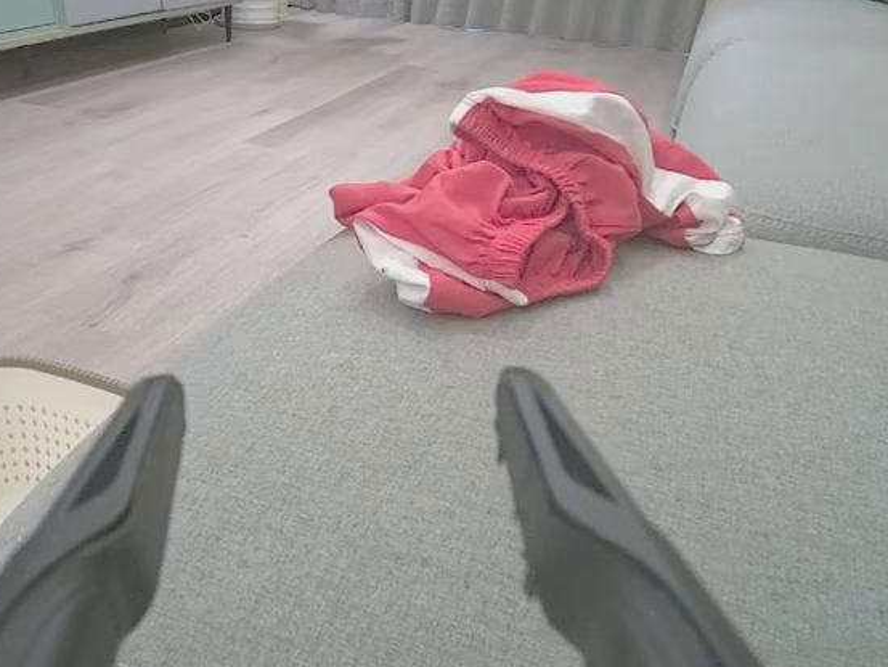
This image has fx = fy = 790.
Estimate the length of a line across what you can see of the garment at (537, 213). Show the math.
Real size ≈ 12.1 cm
Edge pixels: (505, 87), (558, 294)
Size in pixels = √((558 − 505)² + (294 − 87)²) = 214 px
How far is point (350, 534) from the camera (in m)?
0.285
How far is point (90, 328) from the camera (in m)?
1.121
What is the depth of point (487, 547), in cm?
27.7
